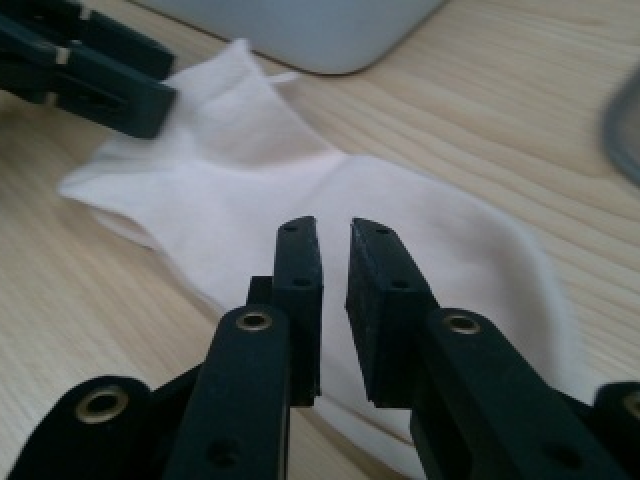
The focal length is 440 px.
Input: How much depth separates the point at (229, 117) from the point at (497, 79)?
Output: Close to 4.7 cm.
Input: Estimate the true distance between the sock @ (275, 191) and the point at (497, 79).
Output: Straight line: 12.3 cm.
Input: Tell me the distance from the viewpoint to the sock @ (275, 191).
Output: Looks like 16.6 cm.
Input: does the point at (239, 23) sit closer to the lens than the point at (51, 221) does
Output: No.
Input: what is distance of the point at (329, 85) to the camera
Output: Looks like 21.0 cm.
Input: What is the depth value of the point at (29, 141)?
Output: Approximately 19.7 cm.
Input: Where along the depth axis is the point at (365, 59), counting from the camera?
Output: The depth is 20.8 cm.
